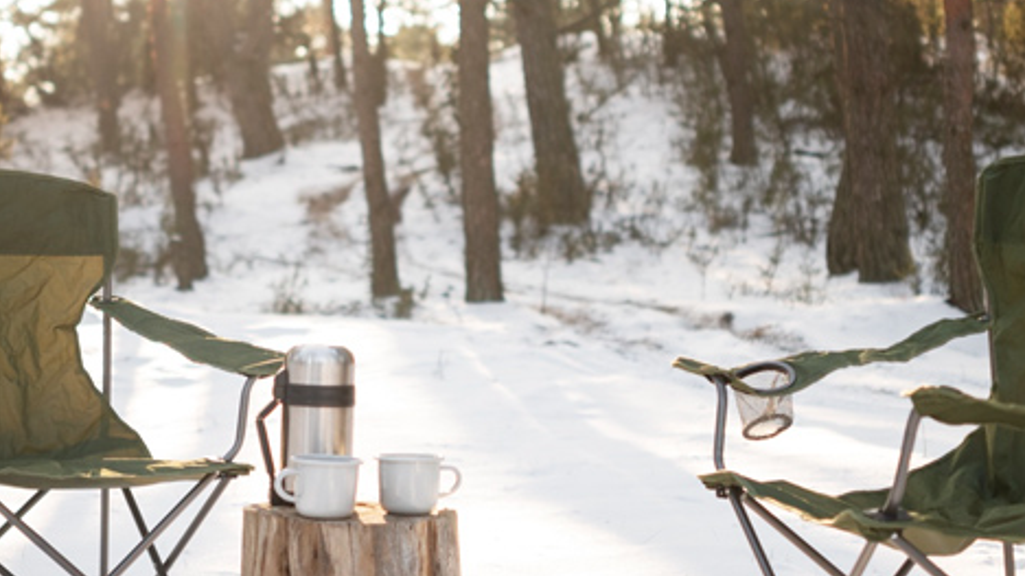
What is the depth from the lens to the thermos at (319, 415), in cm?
221.5
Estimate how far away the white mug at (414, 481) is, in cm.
206.4
